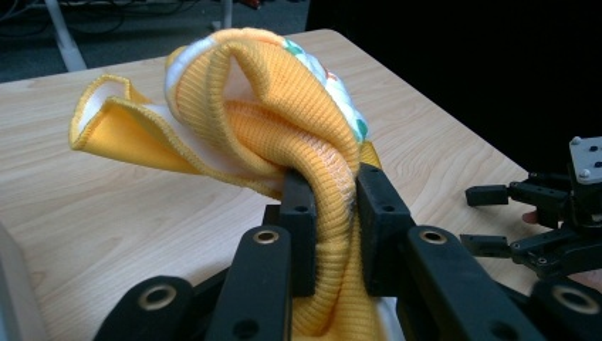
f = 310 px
Input: State how much farther from the camera the spot at pixel [429, 165] is than the cloth near [284, 115]. (in inches) A rough figure will do. Tell me briefly.
Output: By about 12 in.
Input: Compute the norm of the vector from the spot at pixel [327, 108] to the spot at pixel [213, 198]. (in inches) A rough figure will do. Tell me briefly.
Output: ~9 in
Input: Find the real distance, not the image one, between the cloth near [284, 115] and the spot at pixel [50, 320]. (in inches) A rough figure will do. Tell me briefly.
Output: Estimated: 9 in.
Input: What distance is there between the spot at pixel [429, 165] and the spot at pixel [84, 166]? (in inches) A rough figure will do. Tell me briefly.
Output: Estimated: 15 in.
Input: Depth reading at the spot at pixel [179, 139]? (in inches) A rough figure will do. Tell me briefly.
Output: Looks like 4 in.
Input: Along the viewing direction, how far away is the spot at pixel [213, 198]? (in inches) A rough figure will do. Tell me briefly.
Output: Maybe 11 in.
Input: Let me check the distance from the spot at pixel [493, 250] to the spot at pixel [179, 139]. (in inches) A rough figure will do. Tell me briefly.
Output: Estimated: 12 in.
Input: Could you estimate how far the spot at pixel [50, 320] is from the camera? (in inches) A rough figure will do. Tell me briefly.
Output: Maybe 8 in.
